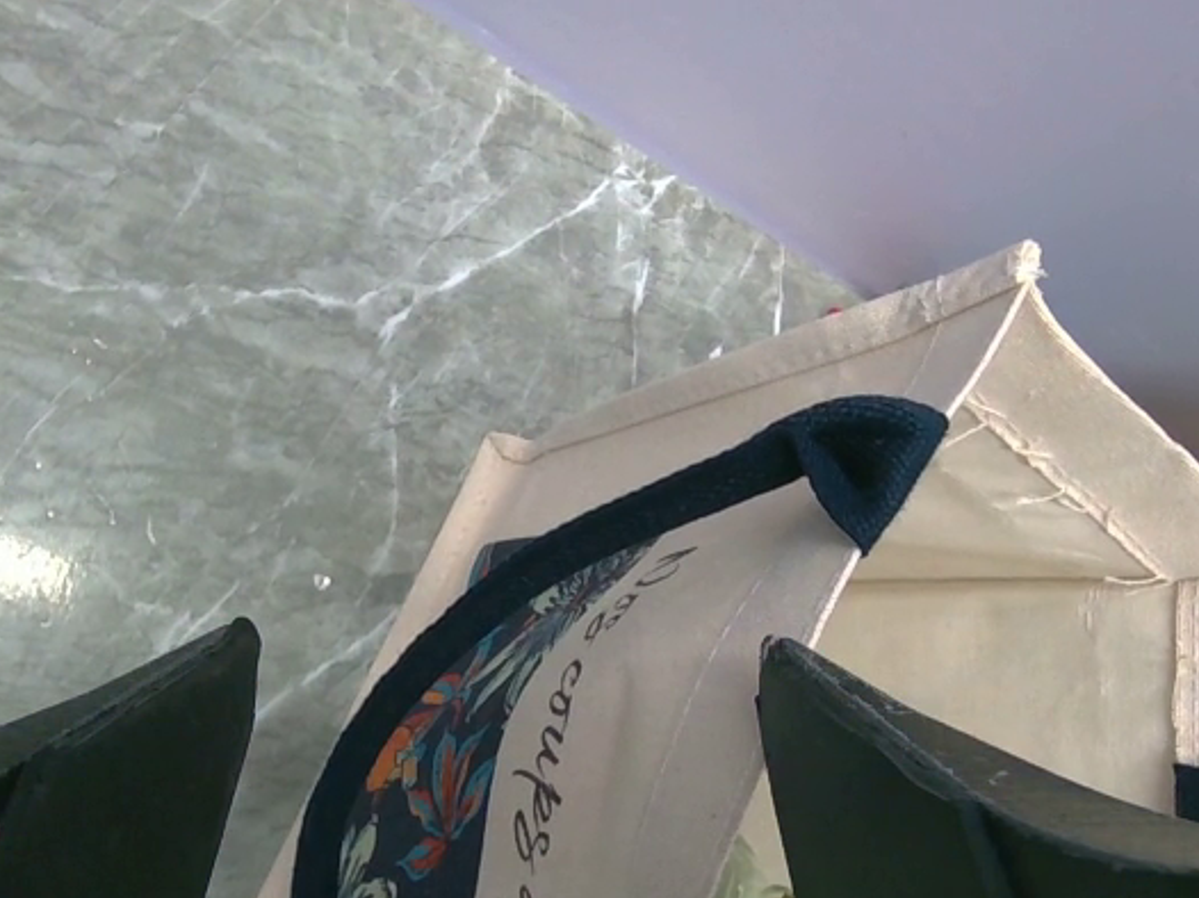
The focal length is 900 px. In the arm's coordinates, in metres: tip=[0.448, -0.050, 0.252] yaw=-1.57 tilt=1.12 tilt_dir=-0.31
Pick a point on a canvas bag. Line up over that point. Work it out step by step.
Canvas bag: at (1061, 598)
Spot straight below the gripper: (206, 666)
Offset right in the picture ~ 0.228 m
Offset up in the picture ~ 0.025 m
Picture right, in the arm's axes = (cos(yaw), sin(yaw)) = (cos(-1.57), sin(-1.57)) = (0.001, -1.000)
Picture up, in the arm's axes = (-sin(yaw), cos(yaw)) = (1.000, 0.001)
Move = offset right * picture right + offset up * picture up = 0.228 * (0.001, -1.000) + 0.025 * (1.000, 0.001) = (0.025, -0.228) m
Target = tip + move = (0.448, -0.050) + (0.025, -0.228) = (0.473, -0.278) m
Distance to move = sqrt(0.025**2 + (-0.228)**2) = 0.229 m
Lined up before the move (within 0.02 m)? 0.229 >= 0.02, so no
